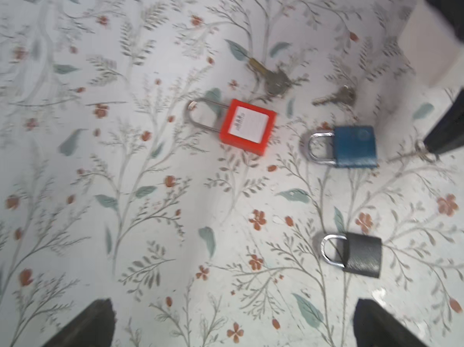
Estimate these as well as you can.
[INFO] L/R of the blue padlock at pixel (354, 146) w.r.t. gripper: Right.
[INFO] remaining fingertip advance to the labelled red padlock at pixel (249, 121): 174 mm.
[INFO] vertical gripper jog to the labelled red padlock at pixel (249, 121) in wrist frame: 14 mm up.
[INFO] side offset from the jaws to the black padlock at pixel (362, 251): 111 mm right.
